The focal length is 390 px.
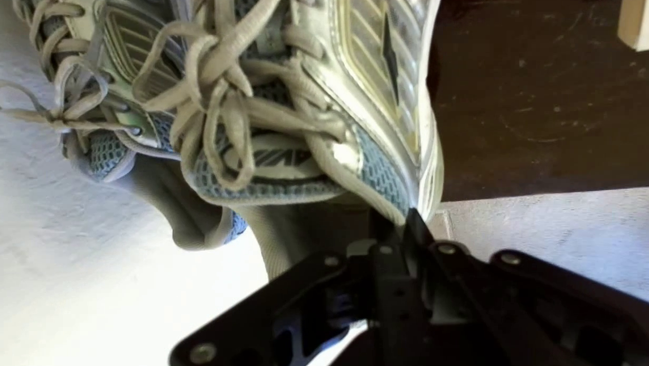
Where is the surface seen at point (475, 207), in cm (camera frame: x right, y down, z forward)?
(52.0, 8.3, 133.5)

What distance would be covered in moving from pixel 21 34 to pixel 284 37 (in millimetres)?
248

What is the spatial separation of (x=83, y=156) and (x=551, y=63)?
0.28 meters

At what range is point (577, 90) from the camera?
0.804 ft

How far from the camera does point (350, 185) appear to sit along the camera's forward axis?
0.446 feet

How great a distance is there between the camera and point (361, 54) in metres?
0.14

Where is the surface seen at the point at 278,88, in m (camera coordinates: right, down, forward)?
(-0.015, -0.031, 0.130)

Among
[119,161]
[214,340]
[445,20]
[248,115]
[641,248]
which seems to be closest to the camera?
[214,340]

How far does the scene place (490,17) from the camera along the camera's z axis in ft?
0.75

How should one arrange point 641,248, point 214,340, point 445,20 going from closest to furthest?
point 214,340, point 445,20, point 641,248

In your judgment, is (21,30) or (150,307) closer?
(21,30)

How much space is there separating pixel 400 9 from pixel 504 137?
0.17 meters

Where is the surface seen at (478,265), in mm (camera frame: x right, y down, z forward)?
(47, 25, 118)

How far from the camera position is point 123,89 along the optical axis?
0.20 meters

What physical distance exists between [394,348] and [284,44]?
98mm

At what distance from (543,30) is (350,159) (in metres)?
0.17

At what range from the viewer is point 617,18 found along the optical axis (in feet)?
0.71

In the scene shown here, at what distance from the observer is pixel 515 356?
75 mm

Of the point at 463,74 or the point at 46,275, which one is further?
the point at 46,275

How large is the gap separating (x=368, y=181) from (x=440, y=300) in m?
0.05

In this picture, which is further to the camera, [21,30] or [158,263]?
[158,263]

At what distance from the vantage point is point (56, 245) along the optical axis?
0.928 feet

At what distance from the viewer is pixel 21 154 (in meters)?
0.27
